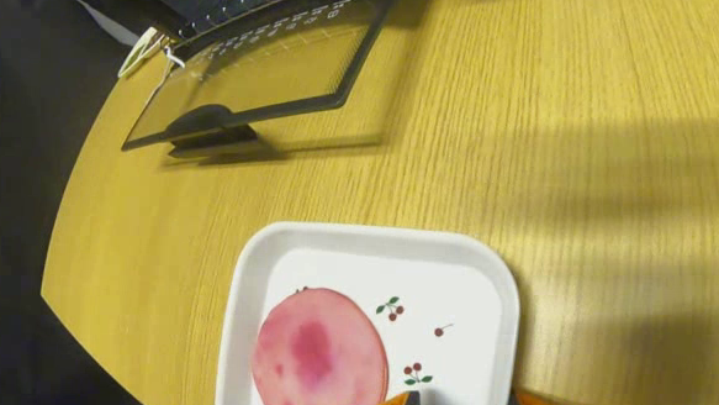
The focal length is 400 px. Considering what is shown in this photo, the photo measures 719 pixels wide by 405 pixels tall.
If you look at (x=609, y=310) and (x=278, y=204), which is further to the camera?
(x=278, y=204)

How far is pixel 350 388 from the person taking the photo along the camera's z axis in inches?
6.86

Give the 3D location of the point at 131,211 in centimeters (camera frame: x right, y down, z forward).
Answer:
(-25.9, 0.4, 40.1)

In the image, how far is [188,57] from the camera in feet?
1.155

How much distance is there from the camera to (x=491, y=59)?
0.204m

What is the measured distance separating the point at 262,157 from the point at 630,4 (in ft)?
0.864

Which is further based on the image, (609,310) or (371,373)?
(371,373)

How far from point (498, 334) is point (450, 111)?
5.19 inches

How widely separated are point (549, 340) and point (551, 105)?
0.127m

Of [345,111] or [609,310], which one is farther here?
[345,111]

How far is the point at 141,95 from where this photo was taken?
521 mm

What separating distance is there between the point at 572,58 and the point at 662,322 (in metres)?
0.155

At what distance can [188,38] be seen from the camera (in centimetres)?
34.9

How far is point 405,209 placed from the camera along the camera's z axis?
8.11 inches

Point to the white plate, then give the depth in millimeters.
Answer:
[456, 277], 173 millimeters

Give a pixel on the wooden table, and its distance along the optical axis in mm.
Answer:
(653, 152), 141 mm

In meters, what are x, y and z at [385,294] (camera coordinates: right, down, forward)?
(0.011, 0.050, 0.188)

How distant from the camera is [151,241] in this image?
34.8cm

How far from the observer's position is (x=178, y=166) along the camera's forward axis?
0.359 metres
